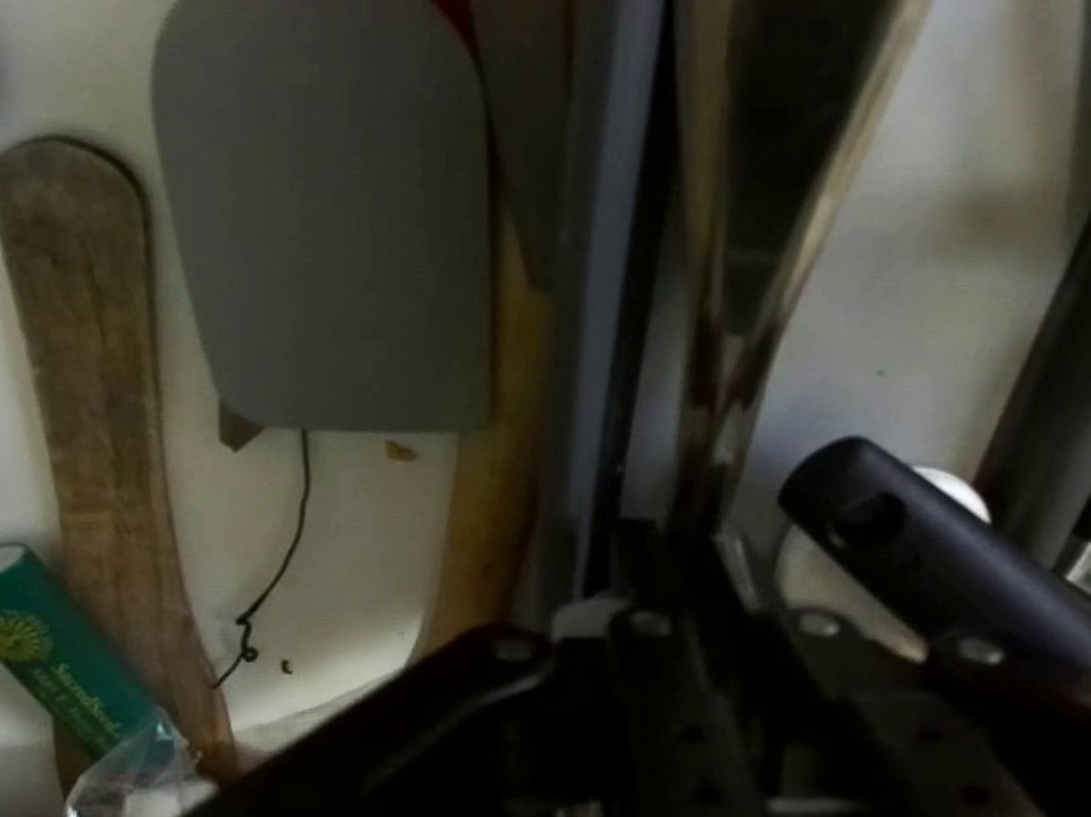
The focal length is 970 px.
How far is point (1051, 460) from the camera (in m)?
0.207
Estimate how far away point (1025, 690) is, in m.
0.112
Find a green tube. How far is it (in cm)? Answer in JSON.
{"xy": [1, 593], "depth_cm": 20.9}
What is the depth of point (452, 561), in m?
0.221
